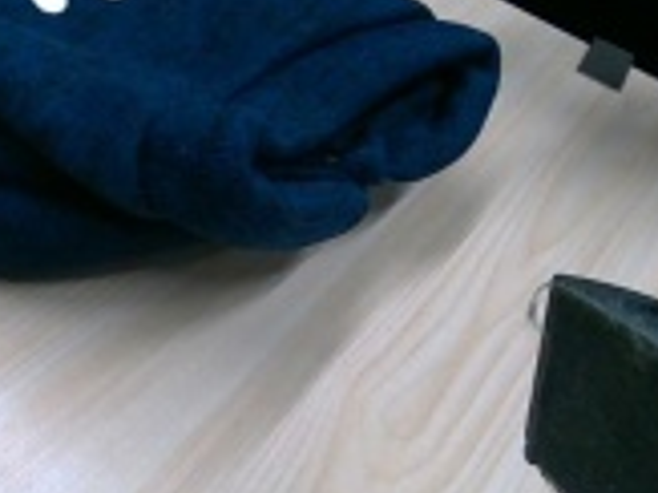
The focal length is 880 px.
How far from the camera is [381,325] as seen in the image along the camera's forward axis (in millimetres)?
238

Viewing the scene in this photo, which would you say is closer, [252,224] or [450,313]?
[252,224]

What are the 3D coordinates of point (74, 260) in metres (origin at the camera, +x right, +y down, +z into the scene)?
(-0.057, 0.003, 0.192)

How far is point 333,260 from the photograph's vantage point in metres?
0.250

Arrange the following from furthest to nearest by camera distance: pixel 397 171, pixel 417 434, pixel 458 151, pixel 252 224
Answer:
pixel 458 151 → pixel 397 171 → pixel 417 434 → pixel 252 224

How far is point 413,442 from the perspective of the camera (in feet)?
0.685

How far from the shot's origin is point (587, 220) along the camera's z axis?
0.323 metres

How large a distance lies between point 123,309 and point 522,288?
12.6 cm

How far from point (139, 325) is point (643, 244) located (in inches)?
7.60

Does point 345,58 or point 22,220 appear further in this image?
point 345,58

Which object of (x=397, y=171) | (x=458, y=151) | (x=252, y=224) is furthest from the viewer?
(x=458, y=151)

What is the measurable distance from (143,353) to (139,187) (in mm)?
44

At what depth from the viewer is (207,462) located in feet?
0.593

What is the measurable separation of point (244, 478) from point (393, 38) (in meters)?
0.142

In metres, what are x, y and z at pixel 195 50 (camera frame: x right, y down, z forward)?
(-0.037, -0.054, 0.238)

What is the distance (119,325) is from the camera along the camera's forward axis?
200 millimetres

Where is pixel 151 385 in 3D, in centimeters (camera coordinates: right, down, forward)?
(-3.9, 3.1, 19.0)

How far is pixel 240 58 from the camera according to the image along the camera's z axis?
23.9 cm

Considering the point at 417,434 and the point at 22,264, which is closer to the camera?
the point at 22,264

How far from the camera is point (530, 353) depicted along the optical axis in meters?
0.253

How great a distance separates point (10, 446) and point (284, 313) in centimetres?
8.3

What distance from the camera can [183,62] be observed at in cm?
23.5

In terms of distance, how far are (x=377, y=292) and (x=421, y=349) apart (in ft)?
0.068
